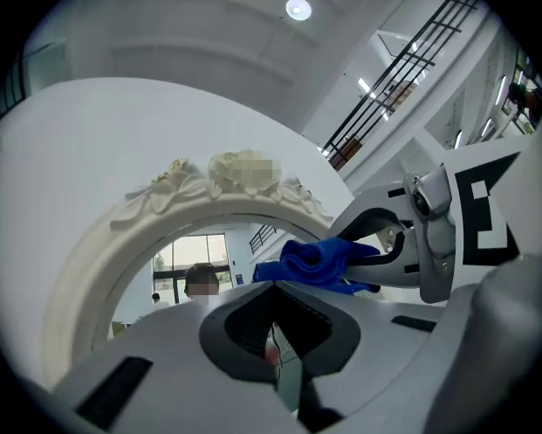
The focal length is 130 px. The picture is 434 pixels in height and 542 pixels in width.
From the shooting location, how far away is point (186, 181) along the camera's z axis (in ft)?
0.41

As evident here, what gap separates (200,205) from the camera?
0.14m

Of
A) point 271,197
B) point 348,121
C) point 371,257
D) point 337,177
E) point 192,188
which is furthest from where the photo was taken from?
point 348,121

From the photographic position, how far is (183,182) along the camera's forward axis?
0.405 ft

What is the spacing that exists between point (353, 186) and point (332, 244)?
248.7cm

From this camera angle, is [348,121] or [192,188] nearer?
[192,188]

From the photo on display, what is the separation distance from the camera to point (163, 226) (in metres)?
0.11

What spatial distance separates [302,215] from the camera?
20.2cm

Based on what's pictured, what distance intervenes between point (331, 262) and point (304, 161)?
376 millimetres

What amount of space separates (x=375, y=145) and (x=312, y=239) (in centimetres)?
233.1

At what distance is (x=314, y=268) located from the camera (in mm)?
106

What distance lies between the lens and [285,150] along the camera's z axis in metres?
0.38

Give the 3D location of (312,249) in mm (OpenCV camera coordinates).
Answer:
(36, 29, 111)

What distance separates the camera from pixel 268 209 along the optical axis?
19.1cm

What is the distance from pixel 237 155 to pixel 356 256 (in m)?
0.19

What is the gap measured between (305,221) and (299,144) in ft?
1.49

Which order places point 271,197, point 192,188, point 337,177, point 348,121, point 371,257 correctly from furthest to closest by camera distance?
point 348,121, point 337,177, point 271,197, point 192,188, point 371,257

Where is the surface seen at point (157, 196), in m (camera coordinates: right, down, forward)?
(-0.113, -0.020, 0.107)

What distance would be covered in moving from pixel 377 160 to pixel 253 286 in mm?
2481

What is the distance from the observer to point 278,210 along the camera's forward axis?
0.20 m

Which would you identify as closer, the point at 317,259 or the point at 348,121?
the point at 317,259

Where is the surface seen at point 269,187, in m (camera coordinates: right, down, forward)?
(-0.002, -0.041, 0.179)

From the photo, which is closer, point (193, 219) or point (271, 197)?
point (193, 219)
